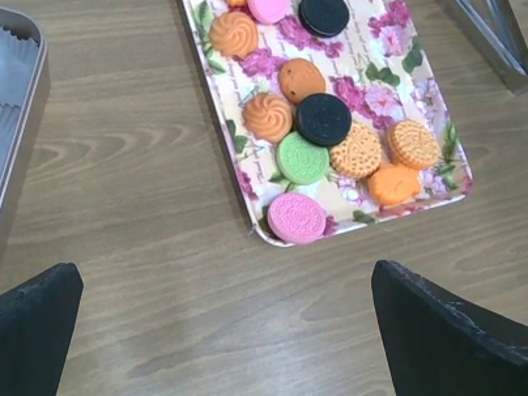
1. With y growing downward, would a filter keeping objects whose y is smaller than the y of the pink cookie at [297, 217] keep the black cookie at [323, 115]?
yes
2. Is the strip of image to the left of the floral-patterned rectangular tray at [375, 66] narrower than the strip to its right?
no
